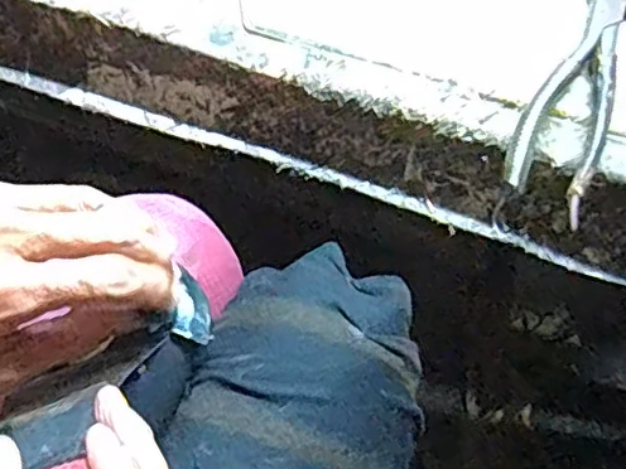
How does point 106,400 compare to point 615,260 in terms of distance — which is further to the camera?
point 615,260

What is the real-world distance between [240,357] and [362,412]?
0.222ft

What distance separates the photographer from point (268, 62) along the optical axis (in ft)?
1.384

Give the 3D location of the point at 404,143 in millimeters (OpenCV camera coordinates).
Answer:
(55, -55, 434)

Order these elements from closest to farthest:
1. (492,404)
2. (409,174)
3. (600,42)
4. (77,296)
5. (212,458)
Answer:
(77,296) → (212,458) → (600,42) → (409,174) → (492,404)

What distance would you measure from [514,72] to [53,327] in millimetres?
282

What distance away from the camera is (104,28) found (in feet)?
1.428

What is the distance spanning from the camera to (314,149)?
0.461 meters

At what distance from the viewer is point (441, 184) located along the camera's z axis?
0.447 meters

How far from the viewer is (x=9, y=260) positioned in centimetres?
28.8

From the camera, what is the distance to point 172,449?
35.9 centimetres

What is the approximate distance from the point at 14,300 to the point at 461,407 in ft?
2.370

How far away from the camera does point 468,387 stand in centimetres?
92.2

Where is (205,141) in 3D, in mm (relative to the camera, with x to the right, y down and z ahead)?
(-69, -59, 461)

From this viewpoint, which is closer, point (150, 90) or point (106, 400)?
point (106, 400)

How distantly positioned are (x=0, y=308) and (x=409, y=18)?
0.282m

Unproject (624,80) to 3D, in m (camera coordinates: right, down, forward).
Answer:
(0.175, -0.087, 0.412)

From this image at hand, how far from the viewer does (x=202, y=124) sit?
470 millimetres

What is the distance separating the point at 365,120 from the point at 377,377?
15.3 cm

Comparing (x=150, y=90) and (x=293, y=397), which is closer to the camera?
(x=293, y=397)

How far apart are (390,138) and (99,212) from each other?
0.618 ft

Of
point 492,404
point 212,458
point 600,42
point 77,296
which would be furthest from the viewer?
point 492,404

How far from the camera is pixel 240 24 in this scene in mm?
431
